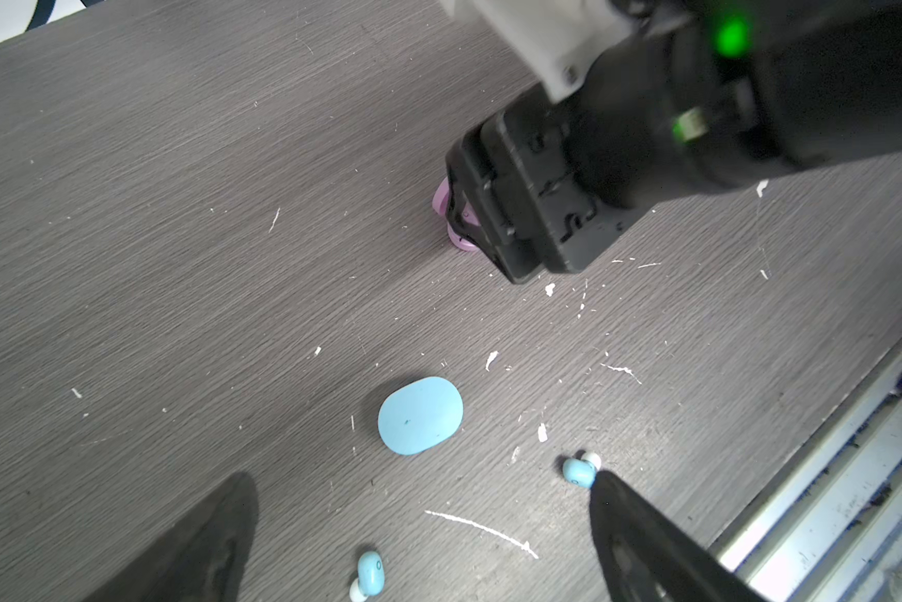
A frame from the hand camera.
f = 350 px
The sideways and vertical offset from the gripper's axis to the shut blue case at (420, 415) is 0.3 cm right and 7.9 cm down.
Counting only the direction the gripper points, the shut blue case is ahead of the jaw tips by 10.9 cm.
